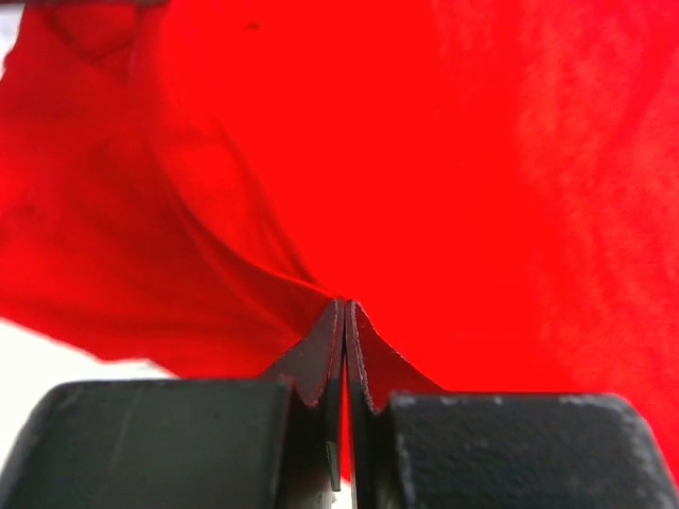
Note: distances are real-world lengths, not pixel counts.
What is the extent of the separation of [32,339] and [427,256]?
0.603ft

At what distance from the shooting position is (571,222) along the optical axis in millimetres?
215

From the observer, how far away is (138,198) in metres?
0.182

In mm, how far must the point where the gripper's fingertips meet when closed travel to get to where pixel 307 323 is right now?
37

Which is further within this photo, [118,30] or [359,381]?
[118,30]

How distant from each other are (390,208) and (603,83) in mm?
129

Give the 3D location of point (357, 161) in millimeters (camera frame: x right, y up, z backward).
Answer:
(4, 47, -196)

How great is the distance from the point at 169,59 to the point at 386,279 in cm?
13.5

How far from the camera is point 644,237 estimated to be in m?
0.222

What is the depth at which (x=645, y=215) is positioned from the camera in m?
0.221

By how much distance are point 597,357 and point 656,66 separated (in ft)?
0.514

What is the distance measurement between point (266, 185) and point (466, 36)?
0.393 ft

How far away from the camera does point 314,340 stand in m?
0.103

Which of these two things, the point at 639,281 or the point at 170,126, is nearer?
the point at 170,126

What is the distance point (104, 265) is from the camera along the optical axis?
7.22 inches

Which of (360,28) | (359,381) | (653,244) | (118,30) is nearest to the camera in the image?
(359,381)

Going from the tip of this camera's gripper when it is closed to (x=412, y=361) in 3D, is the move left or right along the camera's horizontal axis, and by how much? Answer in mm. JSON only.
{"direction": "right", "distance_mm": 33}

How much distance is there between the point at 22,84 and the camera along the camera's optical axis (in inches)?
6.64

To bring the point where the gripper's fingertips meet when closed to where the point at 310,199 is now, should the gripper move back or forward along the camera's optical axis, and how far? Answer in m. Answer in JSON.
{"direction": "forward", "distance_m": 0.046}

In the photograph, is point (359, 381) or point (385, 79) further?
point (385, 79)

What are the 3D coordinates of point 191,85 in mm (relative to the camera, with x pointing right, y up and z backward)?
(-67, 75, -177)

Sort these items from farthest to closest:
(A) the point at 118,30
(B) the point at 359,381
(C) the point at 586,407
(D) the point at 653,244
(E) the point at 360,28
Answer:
(D) the point at 653,244 > (E) the point at 360,28 > (A) the point at 118,30 > (B) the point at 359,381 > (C) the point at 586,407

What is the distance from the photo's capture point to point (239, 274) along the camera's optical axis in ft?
0.605

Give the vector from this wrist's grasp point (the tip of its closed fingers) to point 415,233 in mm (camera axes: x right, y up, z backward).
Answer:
(34, 31, -53)

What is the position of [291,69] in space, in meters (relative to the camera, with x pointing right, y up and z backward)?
(-0.026, 0.088, -0.190)

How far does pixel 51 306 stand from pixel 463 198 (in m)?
0.193

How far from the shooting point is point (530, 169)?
0.210 m
